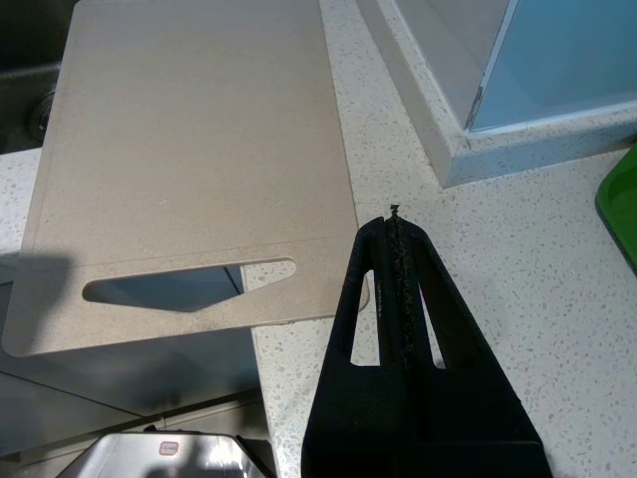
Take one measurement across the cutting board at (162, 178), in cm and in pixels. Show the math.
Real span: about 25.2 cm
Endpoints: (37, 178), (348, 178)
Span in the image = 348 - 37 = 311 px
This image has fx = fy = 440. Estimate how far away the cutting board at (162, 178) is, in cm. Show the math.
Distance from the camera = focal length * real span / span in the image = 440 * 25.2 / 311 = 35.7 cm
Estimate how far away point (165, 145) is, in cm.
37.0
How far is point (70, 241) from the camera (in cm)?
32.8
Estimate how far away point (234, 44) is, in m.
0.426
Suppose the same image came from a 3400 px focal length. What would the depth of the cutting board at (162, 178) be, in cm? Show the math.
Distance from the camera = focal length * real span / span in the image = 3400 * 25.2 / 311 = 275.5 cm
